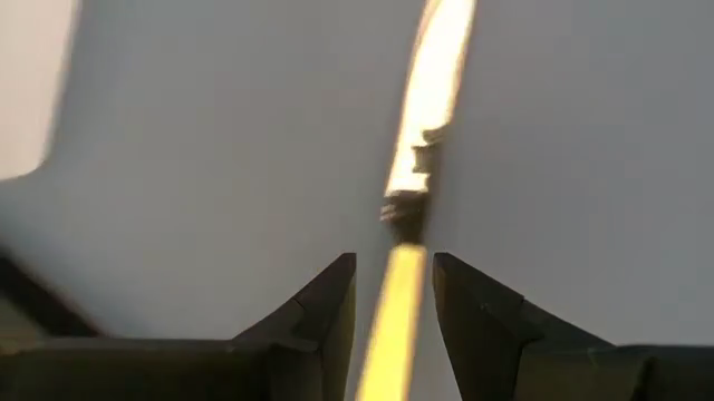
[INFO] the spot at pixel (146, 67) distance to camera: 15 cm
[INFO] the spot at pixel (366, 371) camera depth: 15 cm
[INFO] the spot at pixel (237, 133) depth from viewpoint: 14 cm
